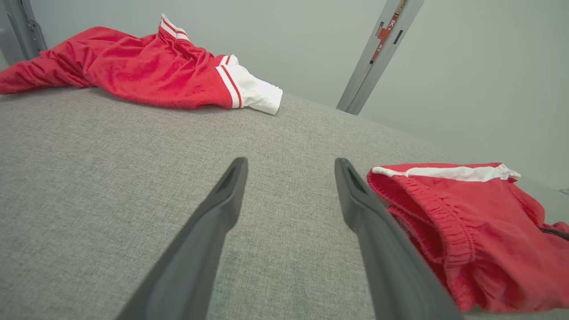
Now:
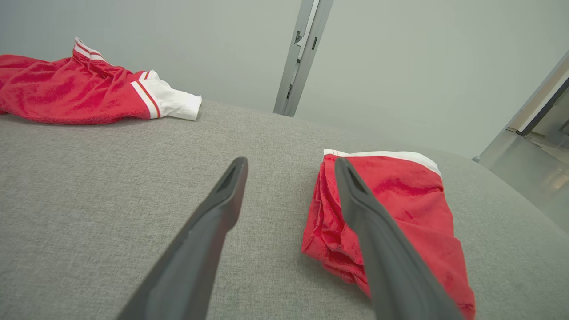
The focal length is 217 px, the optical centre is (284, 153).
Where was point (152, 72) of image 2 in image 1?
[232, 56]
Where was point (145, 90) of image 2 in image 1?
[230, 77]
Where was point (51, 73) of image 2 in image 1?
[139, 49]
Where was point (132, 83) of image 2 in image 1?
[217, 68]
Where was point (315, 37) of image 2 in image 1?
[400, 30]
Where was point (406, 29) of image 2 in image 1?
[514, 30]
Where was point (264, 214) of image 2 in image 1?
[356, 243]
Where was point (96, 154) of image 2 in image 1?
[180, 142]
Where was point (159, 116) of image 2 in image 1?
[240, 106]
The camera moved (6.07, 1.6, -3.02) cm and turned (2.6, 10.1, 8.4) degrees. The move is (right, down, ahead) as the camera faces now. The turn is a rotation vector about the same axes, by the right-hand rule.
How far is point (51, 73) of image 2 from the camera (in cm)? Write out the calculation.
Match in image 1: (139, 49)
Lens distortion: too large to triangulate
Estimated depth ≈ 27.9 cm
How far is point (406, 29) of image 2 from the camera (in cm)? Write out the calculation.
Match in image 1: (514, 30)
Lens distortion: too large to triangulate
Estimated depth ≈ 64.1 cm
